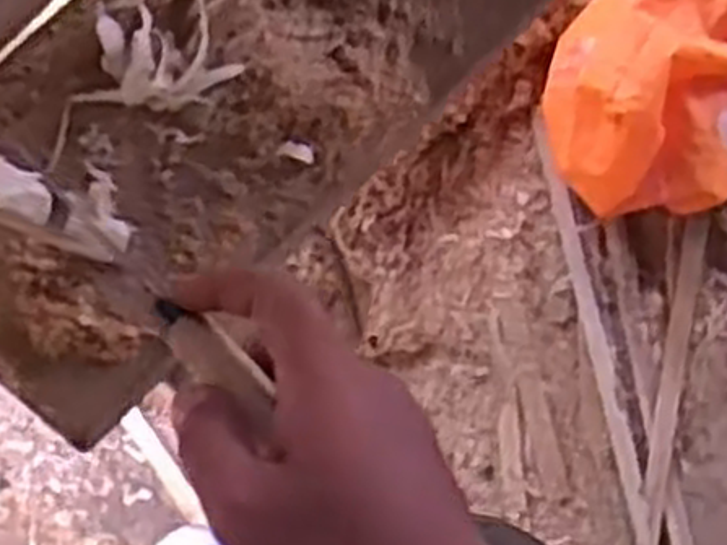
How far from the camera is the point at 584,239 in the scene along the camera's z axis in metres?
1.400

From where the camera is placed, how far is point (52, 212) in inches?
19.35

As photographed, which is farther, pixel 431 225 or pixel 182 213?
pixel 431 225

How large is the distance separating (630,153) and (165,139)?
2.625 ft

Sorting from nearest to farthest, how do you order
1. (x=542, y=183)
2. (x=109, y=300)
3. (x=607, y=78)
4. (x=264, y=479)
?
(x=264, y=479) → (x=109, y=300) → (x=607, y=78) → (x=542, y=183)

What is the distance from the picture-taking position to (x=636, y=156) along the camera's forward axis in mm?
1310

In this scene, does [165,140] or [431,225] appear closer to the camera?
[165,140]

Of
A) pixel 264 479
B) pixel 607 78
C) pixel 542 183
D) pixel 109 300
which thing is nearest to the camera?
pixel 264 479

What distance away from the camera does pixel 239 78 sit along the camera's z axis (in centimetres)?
60.2

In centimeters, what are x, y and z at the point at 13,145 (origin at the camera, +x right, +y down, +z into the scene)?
(-15.5, -5.6, 59.0)

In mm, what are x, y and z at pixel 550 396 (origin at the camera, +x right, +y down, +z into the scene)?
(198, 131, 1341)

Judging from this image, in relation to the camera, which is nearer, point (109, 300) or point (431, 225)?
point (109, 300)

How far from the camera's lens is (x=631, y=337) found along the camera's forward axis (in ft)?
4.511

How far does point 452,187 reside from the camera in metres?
1.383

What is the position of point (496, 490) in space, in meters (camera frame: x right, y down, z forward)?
(0.139, 0.227, 1.317)

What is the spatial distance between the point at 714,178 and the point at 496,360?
1.017 ft

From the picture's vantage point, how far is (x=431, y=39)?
642 mm

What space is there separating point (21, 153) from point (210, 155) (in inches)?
3.24

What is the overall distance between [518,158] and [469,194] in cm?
7.6

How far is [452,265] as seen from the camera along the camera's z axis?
1.356m

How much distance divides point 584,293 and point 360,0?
0.795 metres

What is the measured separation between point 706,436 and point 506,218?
32.0 centimetres

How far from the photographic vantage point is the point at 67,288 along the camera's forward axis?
0.573m
